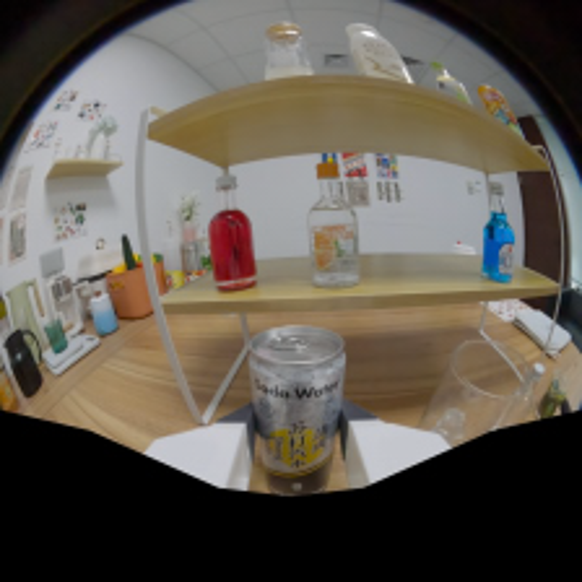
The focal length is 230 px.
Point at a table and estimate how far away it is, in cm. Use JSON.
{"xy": [131, 383], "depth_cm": 28.9}
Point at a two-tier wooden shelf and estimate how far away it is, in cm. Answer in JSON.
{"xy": [409, 284], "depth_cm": 16.5}
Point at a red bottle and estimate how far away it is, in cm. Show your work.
Location: (232, 242)
Edges: (208, 234), (250, 229)
Span in the image = √((250 − 208)² + (234 − 229)²) = 42 px
True span ≈ 3.5 cm
Depth = focal length × true span ÷ span in the image = 230 × 3.5 ÷ 42 = 19.2 cm
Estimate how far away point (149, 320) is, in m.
0.559
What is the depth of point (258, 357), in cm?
9.5
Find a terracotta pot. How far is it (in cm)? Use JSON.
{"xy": [131, 289], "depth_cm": 53.4}
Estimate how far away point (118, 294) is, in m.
0.537
